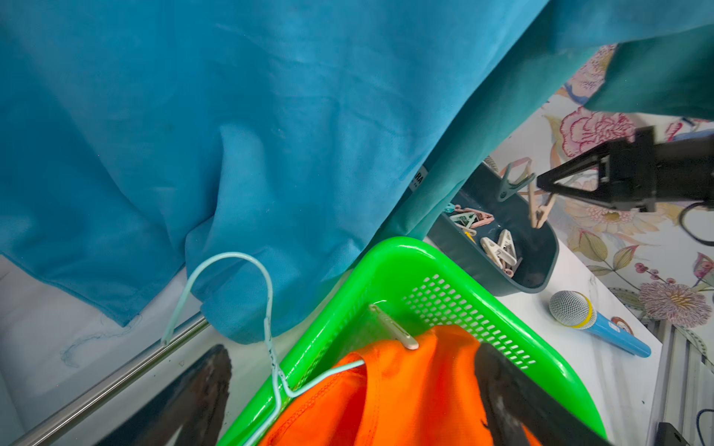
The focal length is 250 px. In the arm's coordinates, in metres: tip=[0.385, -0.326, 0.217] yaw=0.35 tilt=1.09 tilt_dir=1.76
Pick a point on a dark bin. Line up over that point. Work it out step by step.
Dark bin: pixel (536, 242)
Where the gripper would land: (309, 378)
Error right in the image ≈ 0.366 m
Error up in the image ≈ 0.191 m
Image right, in the arm's axes = (cos(yaw), sin(yaw)) = (cos(0.35), sin(0.35)) = (0.939, 0.343)
Image up, in the arm's axes = (-sin(yaw), cos(yaw)) = (-0.343, 0.939)
Move = error right × image right + error up × image up = 0.366 × (0.939, 0.343) + 0.191 × (-0.343, 0.939) = (0.278, 0.305) m
Goal = tip + move = (0.385, -0.326) + (0.278, 0.305) = (0.663, -0.021) m
Length of the move = √(0.278² + 0.305²) = 0.413 m
Already lined up (within 0.02 m)? 0.413 ≥ 0.02, so no
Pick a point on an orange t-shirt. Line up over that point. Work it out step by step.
Orange t-shirt: pixel (405, 400)
Where the gripper would land: (309, 378)
Error right in the image ≈ 0.094 m
Error up in the image ≈ -0.012 m
Image right, in the arm's axes = (cos(yaw), sin(yaw)) = (cos(0.35), sin(0.35)) = (0.939, 0.343)
Image up, in the arm's axes = (-sin(yaw), cos(yaw)) = (-0.343, 0.939)
Move = error right × image right + error up × image up = 0.094 × (0.939, 0.343) + (-0.012) × (-0.343, 0.939) = (0.092, 0.021) m
Goal = tip + move = (0.385, -0.326) + (0.092, 0.021) = (0.477, -0.305) m
Length of the move = √(0.092² + 0.021²) = 0.094 m
Already lined up (within 0.02 m)? 0.094 ≥ 0.02, so no
